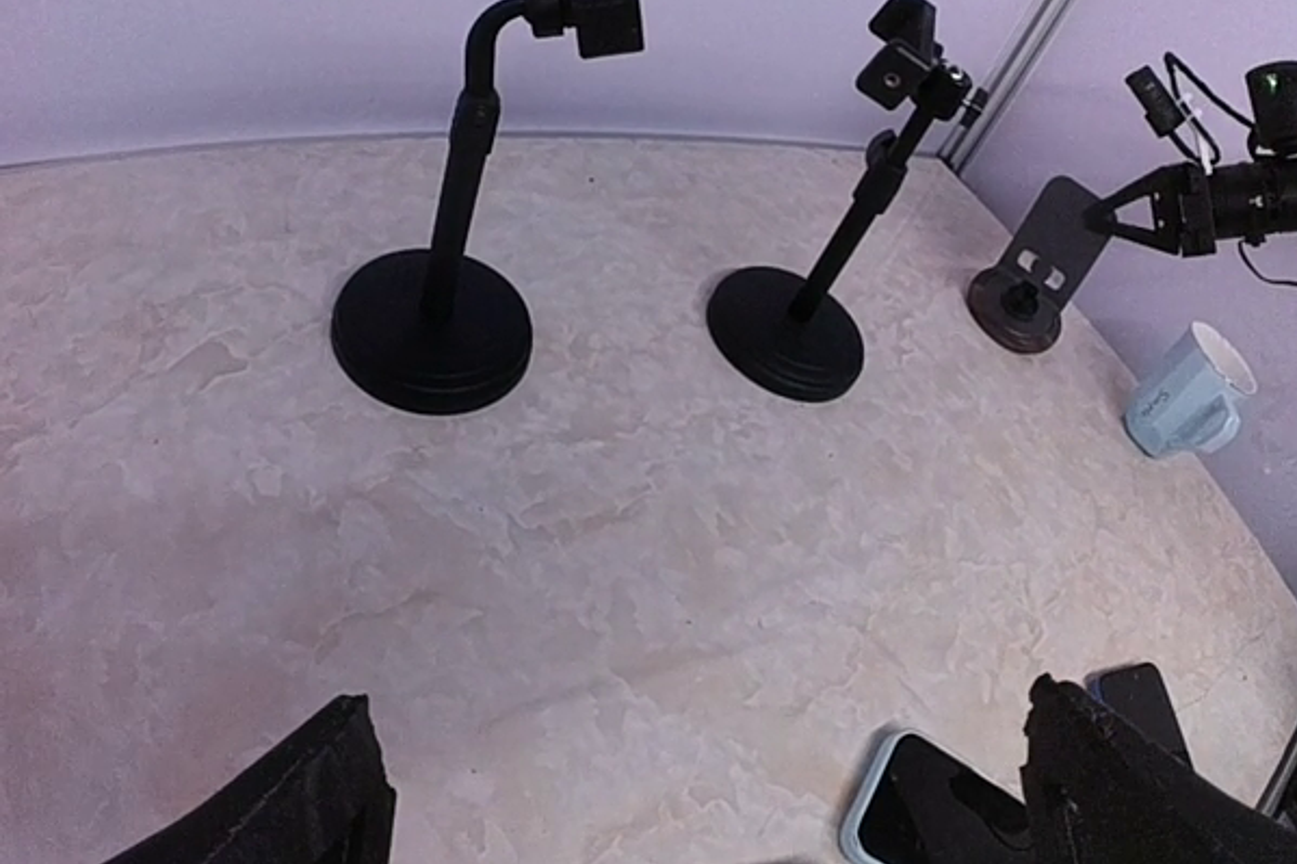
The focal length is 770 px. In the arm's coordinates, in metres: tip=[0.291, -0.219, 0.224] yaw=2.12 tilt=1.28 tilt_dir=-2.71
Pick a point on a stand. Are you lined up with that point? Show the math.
Stand: at (776, 323)
Spot straight below the gripper: below the image
Error right in the image ≈ 0.133 m
Error up in the image ≈ 0.343 m
Image right, in the arm's axes = (cos(yaw), sin(yaw)) = (cos(2.12), sin(2.12)) = (-0.522, 0.853)
Image up, in the arm's axes = (-sin(yaw), cos(yaw)) = (-0.853, -0.522)
Move = error right × image right + error up × image up = 0.133 × (-0.522, 0.853) + 0.343 × (-0.853, -0.522) = (-0.362, -0.066) m
Target = tip + move = (0.291, -0.219) + (-0.362, -0.066) = (-0.071, -0.285) m
Length of the move = √((-0.362)² + (-0.066)²) = 0.368 m
Lined up (within 0.02 m)? 0.368 ≥ 0.02, so no
